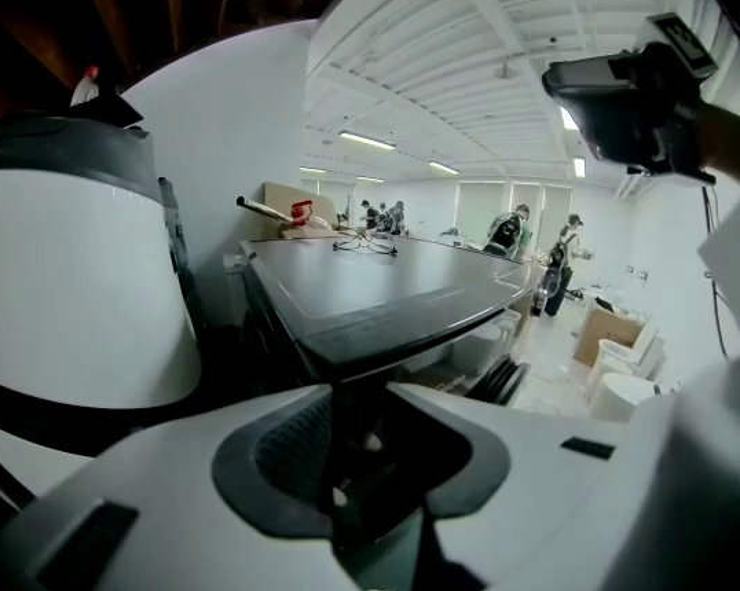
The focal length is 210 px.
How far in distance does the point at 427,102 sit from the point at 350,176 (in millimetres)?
3183

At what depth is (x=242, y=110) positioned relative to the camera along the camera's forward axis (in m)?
0.883

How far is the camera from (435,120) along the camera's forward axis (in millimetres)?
2676

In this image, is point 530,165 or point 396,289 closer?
point 396,289

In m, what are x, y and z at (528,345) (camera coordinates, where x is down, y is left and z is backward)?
(0.614, -1.907, -2.146)

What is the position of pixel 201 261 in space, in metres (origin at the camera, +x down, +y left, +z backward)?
(-0.212, 1.093, -1.093)

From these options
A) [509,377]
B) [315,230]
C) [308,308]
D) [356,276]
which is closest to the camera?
[308,308]

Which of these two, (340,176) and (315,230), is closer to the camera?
(315,230)

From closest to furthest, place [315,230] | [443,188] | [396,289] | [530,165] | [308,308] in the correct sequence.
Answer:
[308,308], [396,289], [315,230], [530,165], [443,188]

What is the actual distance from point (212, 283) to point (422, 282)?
1.480m

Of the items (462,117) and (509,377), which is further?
(462,117)

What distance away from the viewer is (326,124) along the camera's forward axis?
119.83 inches

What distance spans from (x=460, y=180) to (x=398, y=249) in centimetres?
588.4

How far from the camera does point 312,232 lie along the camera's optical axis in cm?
81.6

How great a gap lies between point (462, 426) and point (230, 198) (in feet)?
5.050

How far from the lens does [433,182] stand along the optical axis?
507.7cm

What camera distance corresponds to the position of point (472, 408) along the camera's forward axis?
7.6 centimetres

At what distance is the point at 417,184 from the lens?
519.2cm

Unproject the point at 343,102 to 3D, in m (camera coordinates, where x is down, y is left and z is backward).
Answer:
(-2.844, 0.352, -2.322)

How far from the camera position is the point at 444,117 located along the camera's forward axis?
8.506 ft

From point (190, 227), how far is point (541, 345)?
11.725 ft

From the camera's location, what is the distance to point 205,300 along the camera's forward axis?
118.3 centimetres

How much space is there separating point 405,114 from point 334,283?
148.69 inches
